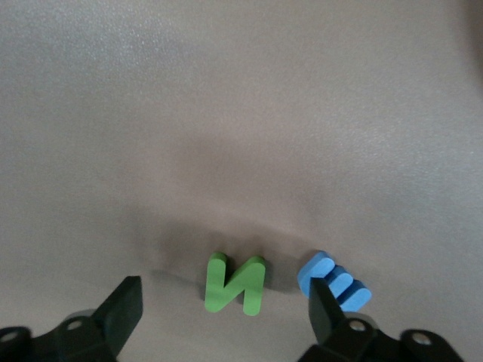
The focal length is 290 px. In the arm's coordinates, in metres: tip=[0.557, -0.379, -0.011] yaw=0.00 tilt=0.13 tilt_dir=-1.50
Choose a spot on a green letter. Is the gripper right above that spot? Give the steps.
Green letter: at (247, 279)
Where the gripper would land: (225, 294)
Error right in the image ≈ 0.013 m
Error up in the image ≈ 0.016 m
Image right, in the arm's axes = (cos(yaw), sin(yaw)) = (cos(0.00), sin(0.00)) = (1.000, 0.000)
Image up, in the arm's axes = (-sin(yaw), cos(yaw)) = (0.000, 1.000)
Move = error right × image right + error up × image up = 0.013 × (1.000, 0.000) + 0.016 × (0.000, 1.000) = (0.013, 0.016) m
Goal = tip + move = (0.557, -0.379) + (0.013, 0.016) = (0.570, -0.363) m
Distance to move = √(0.013² + 0.016²) = 0.021 m
Lined up (within 0.02 m)? 0.021 ≥ 0.02, so no
